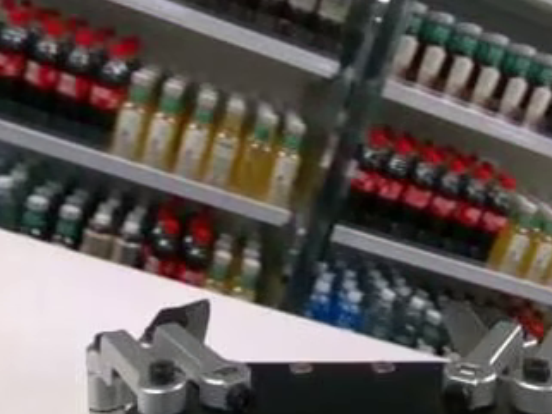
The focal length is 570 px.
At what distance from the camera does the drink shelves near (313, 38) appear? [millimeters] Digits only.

1276

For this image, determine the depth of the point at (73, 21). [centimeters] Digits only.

131.7

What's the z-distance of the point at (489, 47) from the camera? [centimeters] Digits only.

130.2

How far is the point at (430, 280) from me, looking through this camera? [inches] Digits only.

63.7

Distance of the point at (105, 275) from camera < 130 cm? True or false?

true

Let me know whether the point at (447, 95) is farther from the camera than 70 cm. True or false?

true

